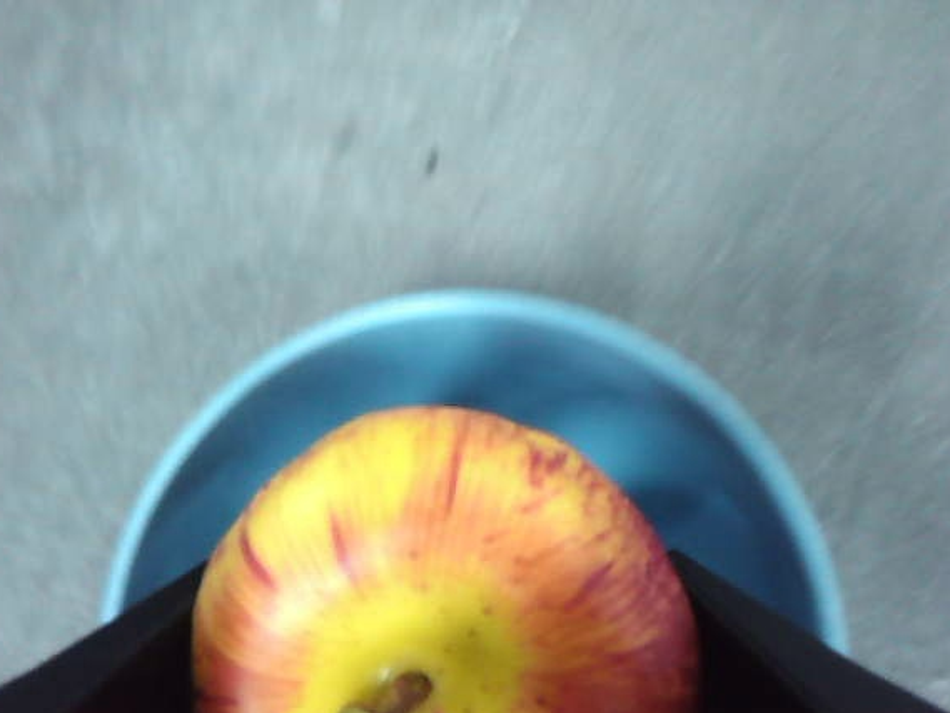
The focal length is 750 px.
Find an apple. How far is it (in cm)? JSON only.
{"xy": [439, 613], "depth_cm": 8.3}
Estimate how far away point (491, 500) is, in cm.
8.5
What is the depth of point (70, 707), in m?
0.079
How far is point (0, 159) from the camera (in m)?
0.204
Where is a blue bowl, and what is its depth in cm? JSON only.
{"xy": [543, 363], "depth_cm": 14.9}
